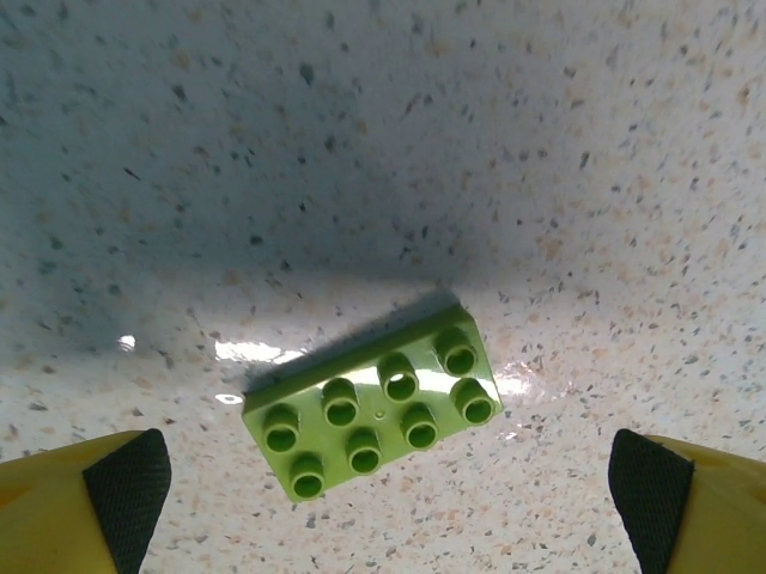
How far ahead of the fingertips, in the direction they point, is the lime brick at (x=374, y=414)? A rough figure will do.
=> 3 cm
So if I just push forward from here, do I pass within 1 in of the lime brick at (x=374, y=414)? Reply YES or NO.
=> YES
